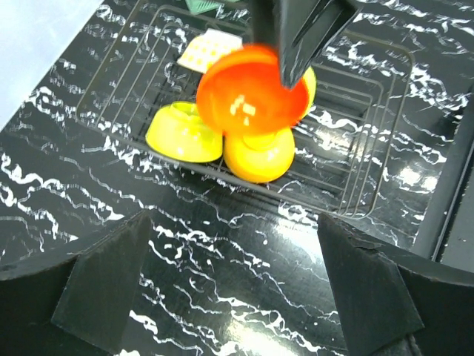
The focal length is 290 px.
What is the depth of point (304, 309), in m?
0.412
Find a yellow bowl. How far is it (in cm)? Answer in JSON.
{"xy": [178, 135], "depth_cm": 37.6}
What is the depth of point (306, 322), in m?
0.407
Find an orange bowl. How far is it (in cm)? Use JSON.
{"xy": [242, 99], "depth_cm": 27.8}
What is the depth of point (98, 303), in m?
0.093
